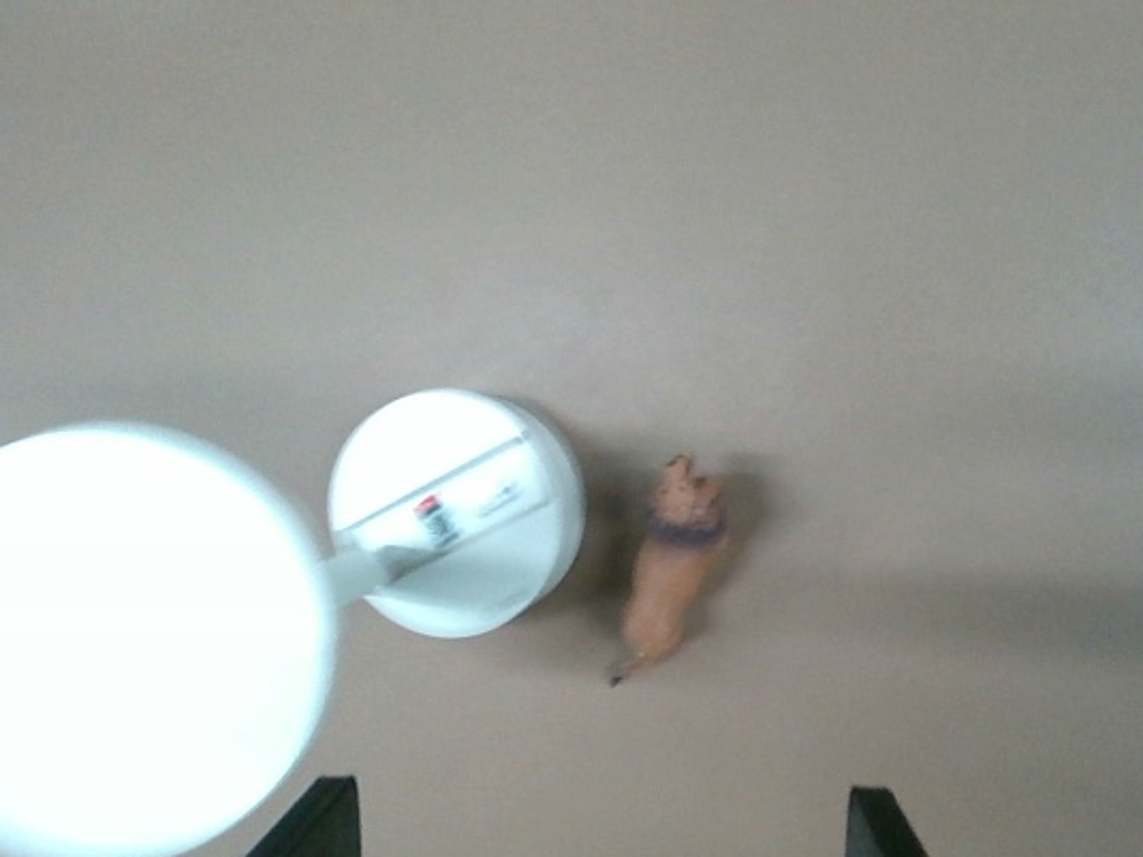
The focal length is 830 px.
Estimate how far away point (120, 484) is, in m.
0.211
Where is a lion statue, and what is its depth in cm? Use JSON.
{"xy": [671, 571], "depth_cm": 34.4}
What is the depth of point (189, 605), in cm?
21.3
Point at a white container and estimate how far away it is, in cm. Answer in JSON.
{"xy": [460, 511], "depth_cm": 39.6}
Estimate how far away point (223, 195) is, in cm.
43.0
